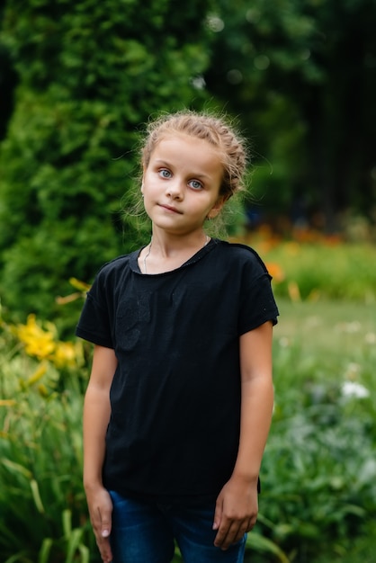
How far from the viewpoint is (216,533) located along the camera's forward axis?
5.51ft

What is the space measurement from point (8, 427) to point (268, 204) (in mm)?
19120

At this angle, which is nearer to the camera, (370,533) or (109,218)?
(370,533)

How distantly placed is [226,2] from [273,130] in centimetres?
1018

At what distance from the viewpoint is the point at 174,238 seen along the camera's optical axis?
67.9 inches

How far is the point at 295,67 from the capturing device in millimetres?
14695

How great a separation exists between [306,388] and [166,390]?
8.35 ft

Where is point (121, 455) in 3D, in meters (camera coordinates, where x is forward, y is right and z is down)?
(1.69, -0.15, 0.40)

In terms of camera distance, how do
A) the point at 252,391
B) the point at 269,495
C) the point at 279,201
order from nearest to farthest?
the point at 252,391
the point at 269,495
the point at 279,201

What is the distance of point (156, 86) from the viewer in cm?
410

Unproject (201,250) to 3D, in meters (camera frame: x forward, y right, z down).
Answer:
(1.71, 0.03, -0.07)

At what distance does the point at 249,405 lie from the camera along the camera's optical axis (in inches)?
63.7

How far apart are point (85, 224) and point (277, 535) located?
81.5 inches

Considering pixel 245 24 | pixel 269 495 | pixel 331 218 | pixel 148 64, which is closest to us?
pixel 269 495

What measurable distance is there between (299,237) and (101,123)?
10.5 meters

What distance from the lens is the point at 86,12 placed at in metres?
4.00

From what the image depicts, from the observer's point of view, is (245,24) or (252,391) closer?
(252,391)

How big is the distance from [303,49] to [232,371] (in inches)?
524

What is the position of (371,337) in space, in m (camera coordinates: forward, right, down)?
(3.82, 0.95, 0.29)

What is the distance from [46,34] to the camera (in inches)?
165

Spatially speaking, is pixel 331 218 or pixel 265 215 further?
pixel 265 215

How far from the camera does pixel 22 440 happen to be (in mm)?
2547

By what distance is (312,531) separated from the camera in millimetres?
2848
